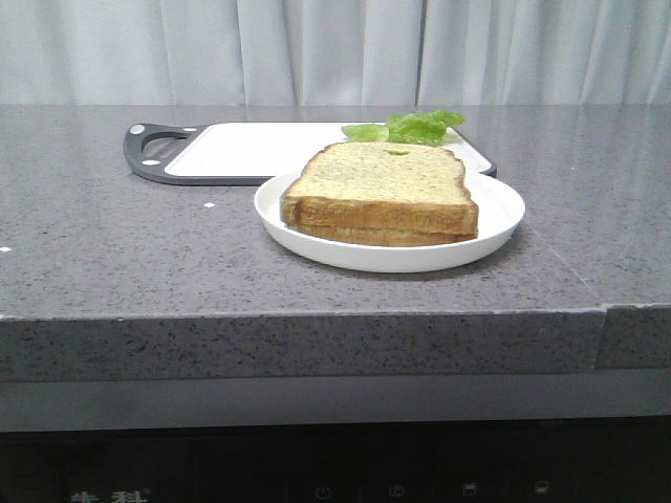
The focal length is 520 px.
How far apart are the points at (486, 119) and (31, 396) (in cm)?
78.2
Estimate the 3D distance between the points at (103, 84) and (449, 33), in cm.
56.0
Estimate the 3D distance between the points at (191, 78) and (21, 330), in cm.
65.1
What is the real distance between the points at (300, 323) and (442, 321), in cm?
7.3
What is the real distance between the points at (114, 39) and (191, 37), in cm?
13.2
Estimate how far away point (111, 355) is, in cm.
26.7
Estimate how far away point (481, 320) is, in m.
0.27
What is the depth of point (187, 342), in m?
0.27
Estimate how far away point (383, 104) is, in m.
0.85
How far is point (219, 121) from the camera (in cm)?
85.0
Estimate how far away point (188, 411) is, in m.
0.31
